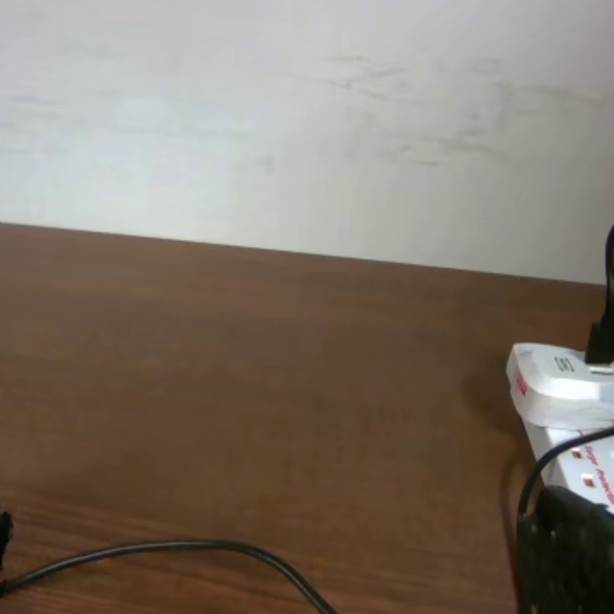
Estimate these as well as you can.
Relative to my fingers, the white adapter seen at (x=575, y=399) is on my right.
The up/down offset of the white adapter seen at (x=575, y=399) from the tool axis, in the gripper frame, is 12 cm down.
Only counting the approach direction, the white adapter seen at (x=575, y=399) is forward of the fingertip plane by 21 cm.
